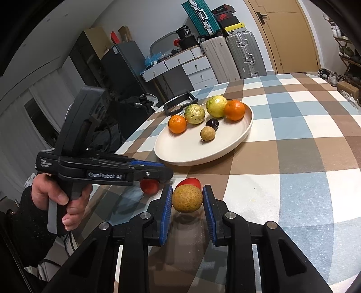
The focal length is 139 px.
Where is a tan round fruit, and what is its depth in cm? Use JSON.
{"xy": [187, 198], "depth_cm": 11.3}
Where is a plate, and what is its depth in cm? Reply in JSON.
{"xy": [180, 153], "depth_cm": 25.4}
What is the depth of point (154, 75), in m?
1.696
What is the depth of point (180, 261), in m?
0.114
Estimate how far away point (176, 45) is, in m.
1.535
